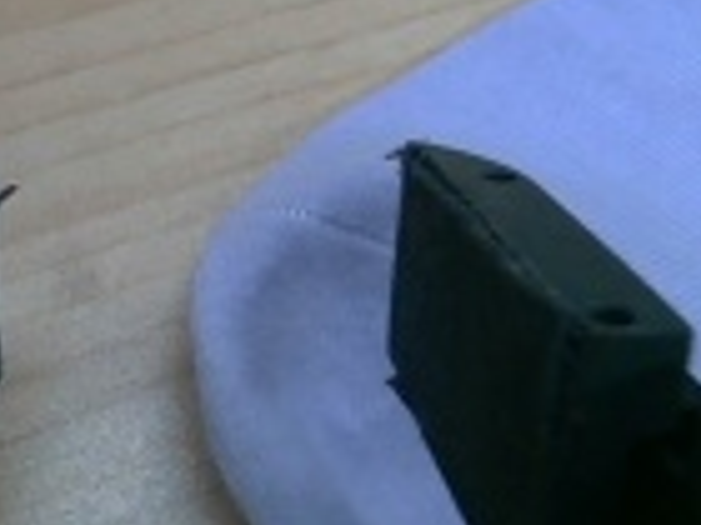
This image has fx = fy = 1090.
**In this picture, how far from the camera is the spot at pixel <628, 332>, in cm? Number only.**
8

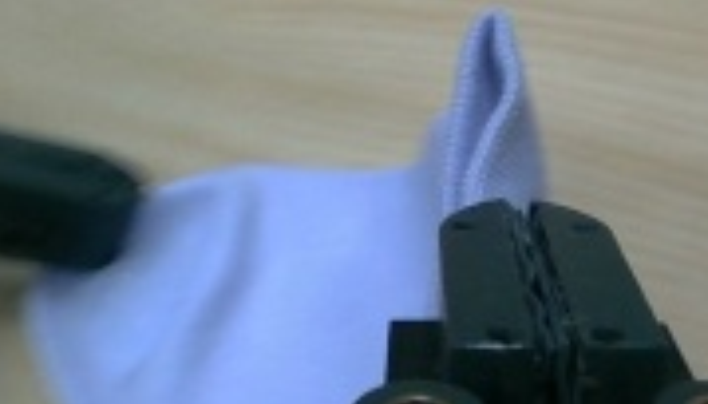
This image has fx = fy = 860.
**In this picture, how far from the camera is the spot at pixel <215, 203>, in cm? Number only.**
21

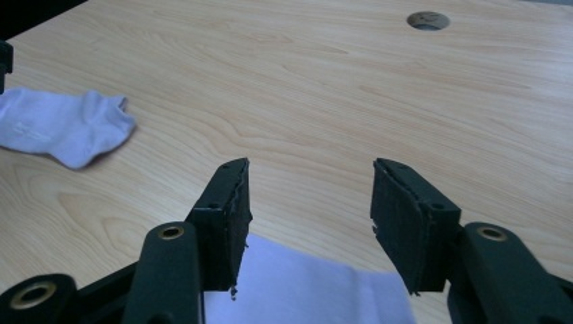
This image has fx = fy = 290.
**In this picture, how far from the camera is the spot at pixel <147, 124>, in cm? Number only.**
29

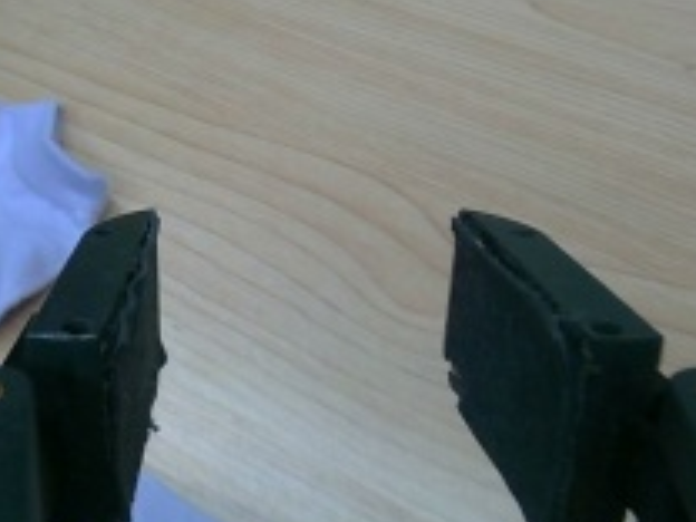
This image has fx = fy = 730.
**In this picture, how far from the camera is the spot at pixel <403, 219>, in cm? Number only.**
22

